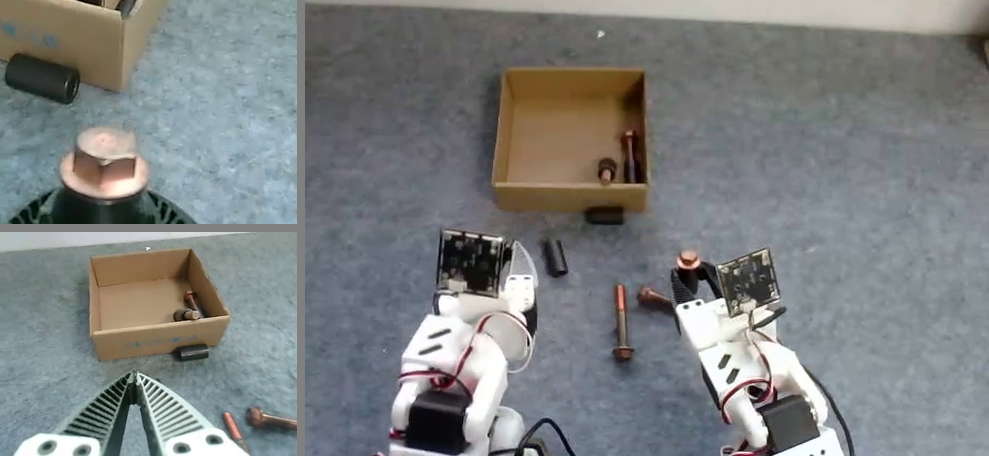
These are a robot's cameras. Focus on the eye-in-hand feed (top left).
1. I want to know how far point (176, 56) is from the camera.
Approximately 26.0 cm.
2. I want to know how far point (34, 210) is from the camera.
Approximately 11.1 cm.
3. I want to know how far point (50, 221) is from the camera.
Approximately 10.9 cm.
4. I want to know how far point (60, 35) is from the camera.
Approximately 22.0 cm.
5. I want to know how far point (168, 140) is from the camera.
Approximately 22.5 cm.
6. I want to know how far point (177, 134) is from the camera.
Approximately 22.8 cm.
